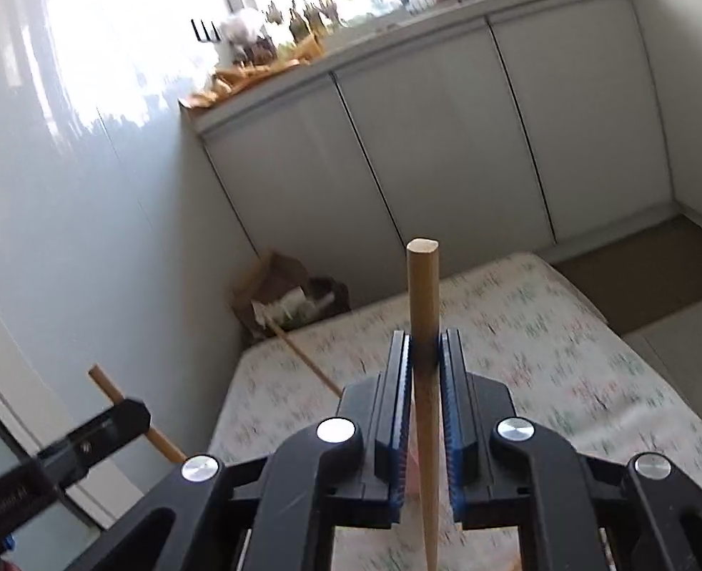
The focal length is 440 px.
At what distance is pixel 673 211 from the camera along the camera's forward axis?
103.5cm

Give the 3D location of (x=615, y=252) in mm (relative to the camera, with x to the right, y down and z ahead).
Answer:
(742, -79, 1082)

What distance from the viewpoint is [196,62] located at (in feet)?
3.828

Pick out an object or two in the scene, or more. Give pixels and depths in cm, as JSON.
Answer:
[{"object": "brown floor mat", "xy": [655, 280], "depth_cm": 92.1}]

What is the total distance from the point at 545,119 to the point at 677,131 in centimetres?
37.0

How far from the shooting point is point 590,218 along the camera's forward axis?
108.3 cm

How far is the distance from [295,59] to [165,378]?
84.7 cm

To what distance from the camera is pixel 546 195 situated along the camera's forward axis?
3.487 ft

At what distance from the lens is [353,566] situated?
1.266 ft

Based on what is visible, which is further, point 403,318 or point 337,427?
point 403,318

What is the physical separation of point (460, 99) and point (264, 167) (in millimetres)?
530

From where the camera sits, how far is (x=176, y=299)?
85.4 cm

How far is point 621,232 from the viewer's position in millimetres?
1094

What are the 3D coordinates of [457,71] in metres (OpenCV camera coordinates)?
(0.241, -0.509, 0.939)

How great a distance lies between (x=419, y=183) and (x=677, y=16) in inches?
30.01

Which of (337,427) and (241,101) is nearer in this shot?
(337,427)

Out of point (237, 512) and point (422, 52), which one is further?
point (422, 52)

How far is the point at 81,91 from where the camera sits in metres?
0.685
